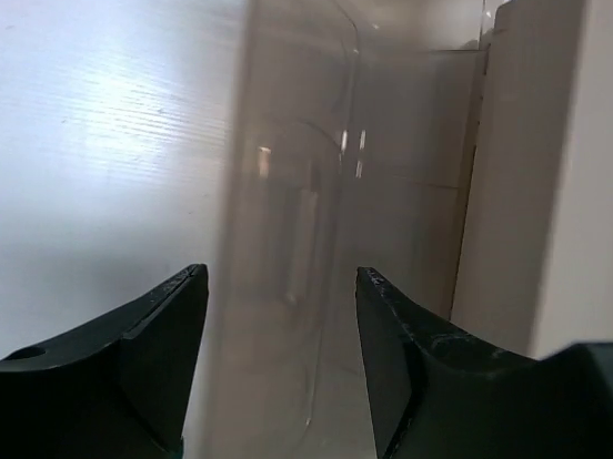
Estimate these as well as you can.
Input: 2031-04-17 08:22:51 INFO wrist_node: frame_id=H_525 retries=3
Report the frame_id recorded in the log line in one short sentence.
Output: The recorded frame_id is H_525.
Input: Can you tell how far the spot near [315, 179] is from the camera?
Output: 16.5 inches
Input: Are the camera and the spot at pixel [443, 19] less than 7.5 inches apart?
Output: no
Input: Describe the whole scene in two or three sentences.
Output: A gripper is held above a clear, glossy object with rounded edges. A shiny greyish surface reflects light on the left, and a plain pale panel or box runs along the right side. The image is somewhat blurry and dim.
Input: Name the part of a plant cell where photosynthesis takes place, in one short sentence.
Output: Photosynthesis takes place in the chloroplasts.
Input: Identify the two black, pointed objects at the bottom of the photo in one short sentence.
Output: They are the two fingers of a gripper.
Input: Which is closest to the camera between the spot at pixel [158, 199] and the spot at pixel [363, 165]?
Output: the spot at pixel [158, 199]
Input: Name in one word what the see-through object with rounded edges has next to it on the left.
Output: Surface
